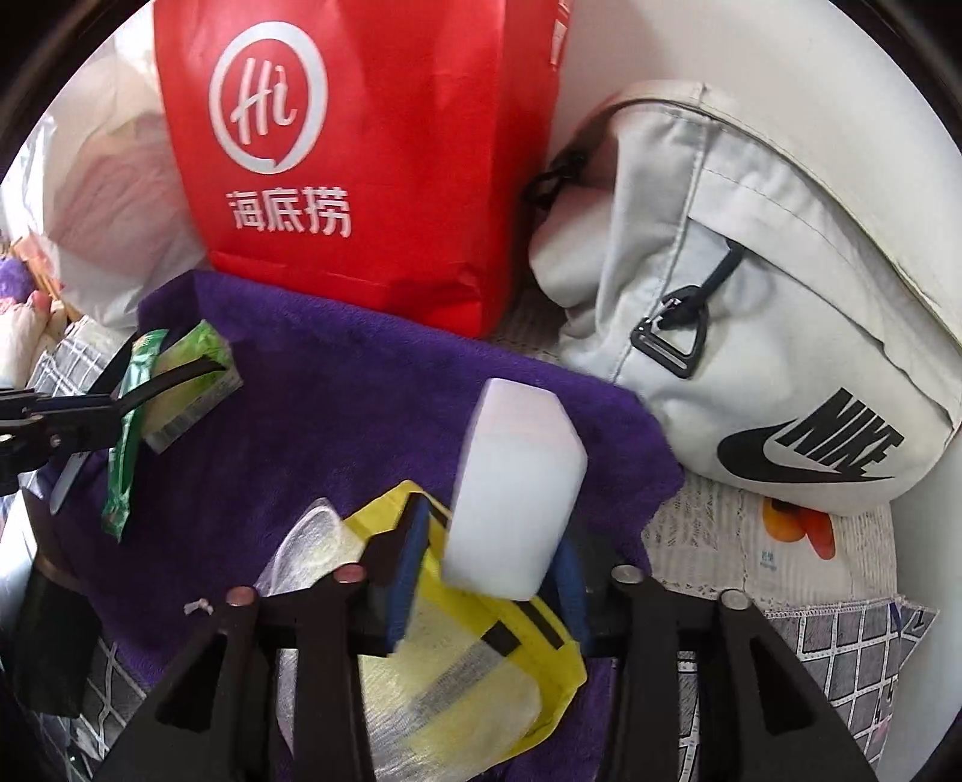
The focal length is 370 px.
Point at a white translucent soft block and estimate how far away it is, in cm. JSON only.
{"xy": [522, 457], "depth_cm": 9.0}
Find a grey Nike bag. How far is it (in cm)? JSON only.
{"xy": [716, 278], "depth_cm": 12.2}
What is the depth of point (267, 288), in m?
0.193
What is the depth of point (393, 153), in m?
0.120
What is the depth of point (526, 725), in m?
0.077
